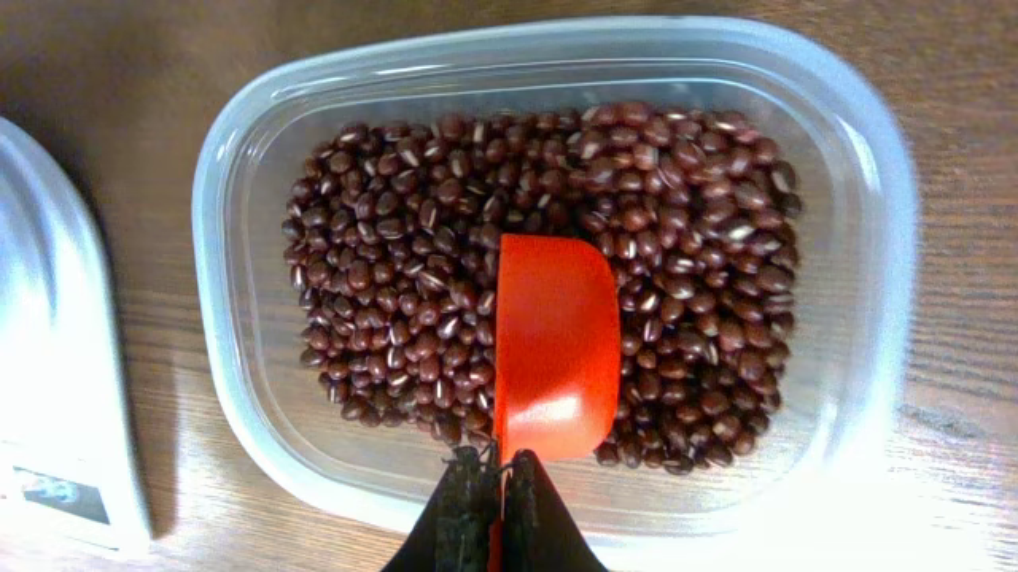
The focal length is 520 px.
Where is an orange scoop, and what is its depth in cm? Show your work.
Position in the image: (557, 318)
Endpoints: (557, 239), (557, 458)
Span in the image = 458 − 239 = 219 px
Actual span ≈ 4.9 cm
Depth = focal length × actual span / span in the image = 520 × 4.9 / 219 = 11.6 cm
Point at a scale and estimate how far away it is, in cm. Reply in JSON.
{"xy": [72, 494], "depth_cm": 25.6}
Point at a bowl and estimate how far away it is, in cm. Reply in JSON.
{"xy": [705, 62], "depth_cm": 10.0}
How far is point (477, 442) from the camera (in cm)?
15.1
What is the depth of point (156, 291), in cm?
24.0
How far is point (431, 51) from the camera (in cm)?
11.0
